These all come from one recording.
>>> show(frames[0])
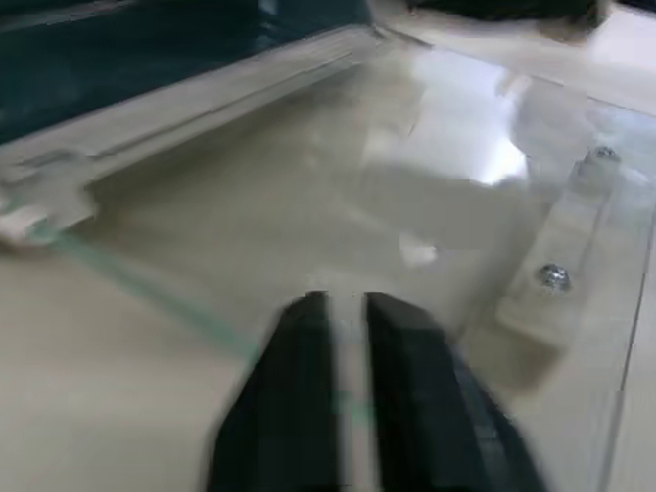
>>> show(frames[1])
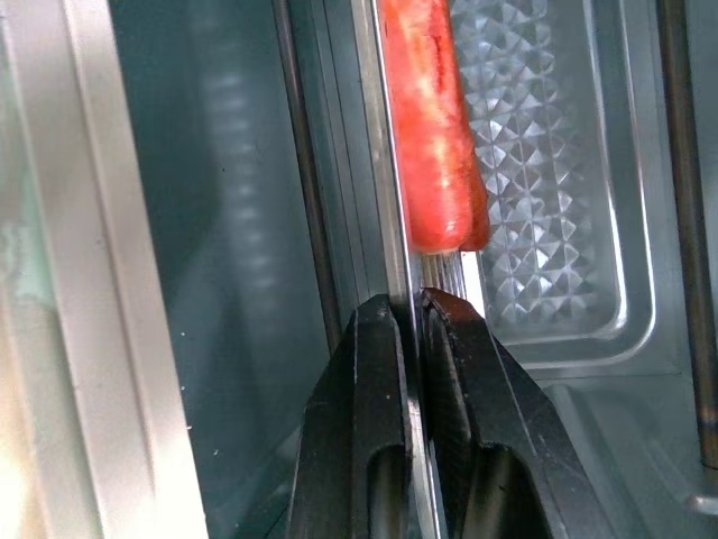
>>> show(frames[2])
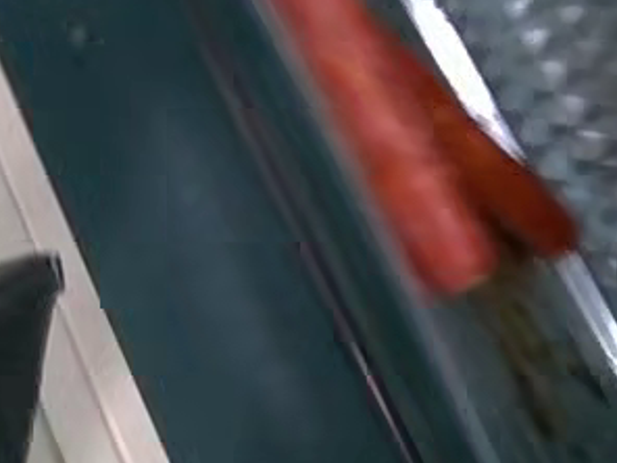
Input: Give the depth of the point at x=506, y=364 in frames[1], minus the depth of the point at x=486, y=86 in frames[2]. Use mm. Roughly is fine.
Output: -194 millimeters
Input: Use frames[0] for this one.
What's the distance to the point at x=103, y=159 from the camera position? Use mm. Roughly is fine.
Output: 170 millimeters
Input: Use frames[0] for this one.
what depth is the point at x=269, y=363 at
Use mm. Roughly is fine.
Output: 74 millimeters
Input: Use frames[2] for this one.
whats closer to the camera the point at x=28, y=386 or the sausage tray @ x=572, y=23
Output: The point at x=28, y=386
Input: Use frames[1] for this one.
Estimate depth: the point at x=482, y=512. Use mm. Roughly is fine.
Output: 62 millimeters
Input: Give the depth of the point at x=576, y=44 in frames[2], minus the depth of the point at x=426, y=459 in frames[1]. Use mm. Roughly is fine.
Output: 173 millimeters
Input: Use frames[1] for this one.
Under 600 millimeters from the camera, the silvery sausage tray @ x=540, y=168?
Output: Yes
